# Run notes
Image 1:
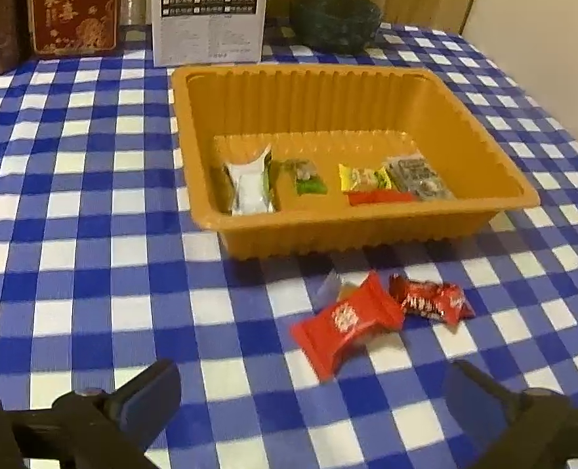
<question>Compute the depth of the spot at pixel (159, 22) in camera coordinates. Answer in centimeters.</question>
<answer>51.2</answer>
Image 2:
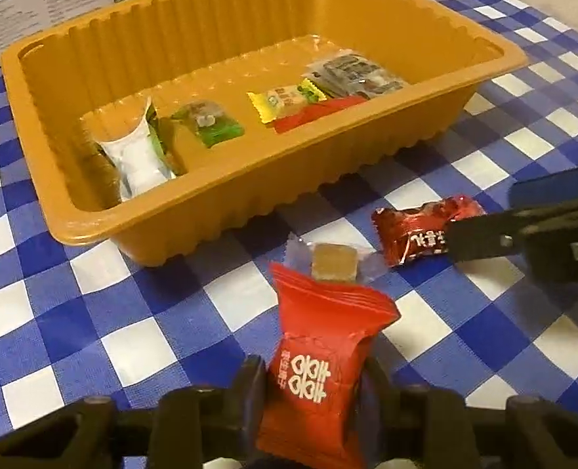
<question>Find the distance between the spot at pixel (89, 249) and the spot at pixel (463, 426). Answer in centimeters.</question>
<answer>21.5</answer>
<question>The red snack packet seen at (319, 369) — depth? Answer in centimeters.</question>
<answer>14.1</answer>
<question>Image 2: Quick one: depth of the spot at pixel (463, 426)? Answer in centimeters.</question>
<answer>8.1</answer>
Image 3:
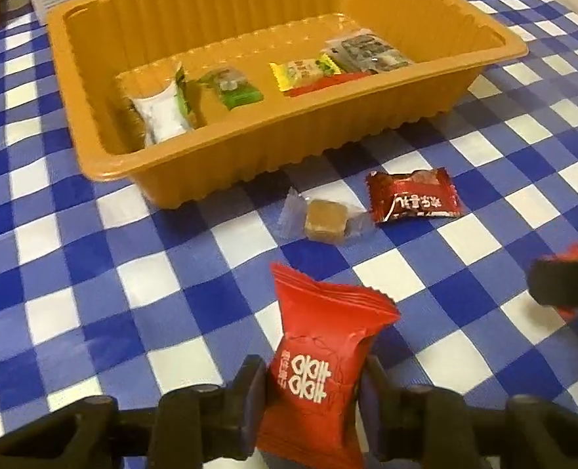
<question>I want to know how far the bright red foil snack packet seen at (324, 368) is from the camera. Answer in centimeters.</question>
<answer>14.0</answer>
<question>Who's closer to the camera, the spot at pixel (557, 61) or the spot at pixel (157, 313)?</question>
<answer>spot at pixel (157, 313)</answer>
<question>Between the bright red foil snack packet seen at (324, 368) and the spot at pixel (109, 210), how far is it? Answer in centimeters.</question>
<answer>18.3</answer>
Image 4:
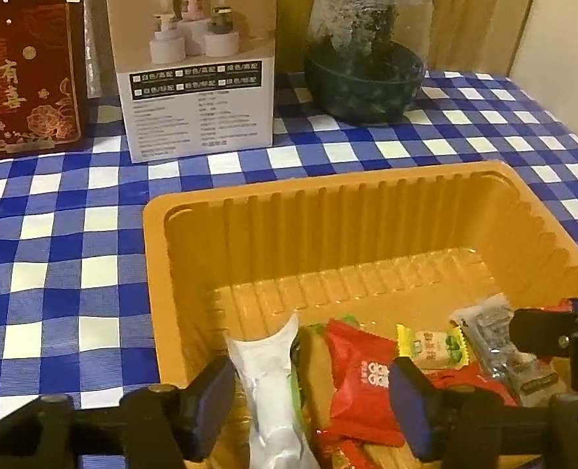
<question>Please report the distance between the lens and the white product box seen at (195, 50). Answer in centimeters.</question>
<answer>36.7</answer>
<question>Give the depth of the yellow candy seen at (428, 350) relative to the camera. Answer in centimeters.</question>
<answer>28.8</answer>
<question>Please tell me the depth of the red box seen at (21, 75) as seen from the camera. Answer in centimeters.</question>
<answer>36.3</answer>
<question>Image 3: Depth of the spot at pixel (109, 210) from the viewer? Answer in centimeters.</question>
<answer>27.2</answer>
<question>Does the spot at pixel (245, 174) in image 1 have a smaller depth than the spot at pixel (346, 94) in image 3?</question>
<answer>No</answer>
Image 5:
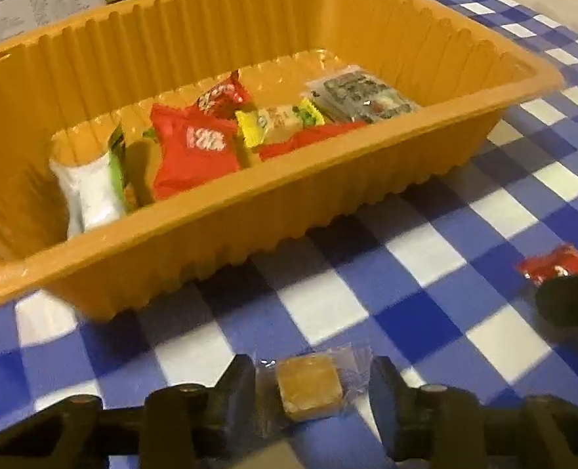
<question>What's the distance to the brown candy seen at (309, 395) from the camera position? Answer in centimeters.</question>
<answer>15.5</answer>
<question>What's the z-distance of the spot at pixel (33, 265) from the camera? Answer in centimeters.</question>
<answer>12.8</answer>
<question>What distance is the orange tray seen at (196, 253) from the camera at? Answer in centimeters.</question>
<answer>18.3</answer>
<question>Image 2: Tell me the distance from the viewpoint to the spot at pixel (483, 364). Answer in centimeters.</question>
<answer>19.7</answer>
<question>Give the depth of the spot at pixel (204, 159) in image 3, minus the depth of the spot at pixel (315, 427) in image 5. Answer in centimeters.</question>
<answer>7.9</answer>
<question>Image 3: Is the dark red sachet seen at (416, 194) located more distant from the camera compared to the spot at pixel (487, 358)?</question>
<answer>Yes</answer>
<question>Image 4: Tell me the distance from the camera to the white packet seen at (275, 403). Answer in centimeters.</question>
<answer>24.5</answer>
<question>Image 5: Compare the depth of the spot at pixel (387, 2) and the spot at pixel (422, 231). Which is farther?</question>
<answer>spot at pixel (387, 2)</answer>
